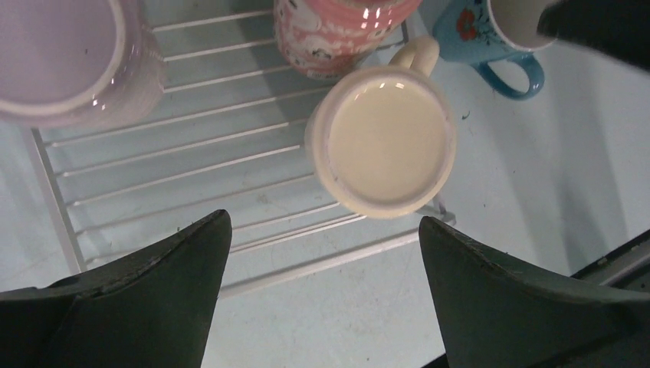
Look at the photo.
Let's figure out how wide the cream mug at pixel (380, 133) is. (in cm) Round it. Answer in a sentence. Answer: For the cream mug at pixel (380, 133), the width is 10 centimetres.
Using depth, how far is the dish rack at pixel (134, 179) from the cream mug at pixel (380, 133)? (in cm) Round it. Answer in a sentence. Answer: Taking depth into account, the dish rack at pixel (134, 179) and the cream mug at pixel (380, 133) are 23 centimetres apart.
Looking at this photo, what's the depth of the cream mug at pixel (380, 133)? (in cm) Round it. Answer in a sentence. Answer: The cream mug at pixel (380, 133) sits 22 centimetres from the camera.
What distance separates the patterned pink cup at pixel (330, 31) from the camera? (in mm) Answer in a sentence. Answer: The camera is separated from the patterned pink cup at pixel (330, 31) by 186 millimetres.
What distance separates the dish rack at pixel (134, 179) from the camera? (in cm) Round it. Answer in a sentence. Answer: Seen from the camera, the dish rack at pixel (134, 179) lies at a depth of 30 centimetres.
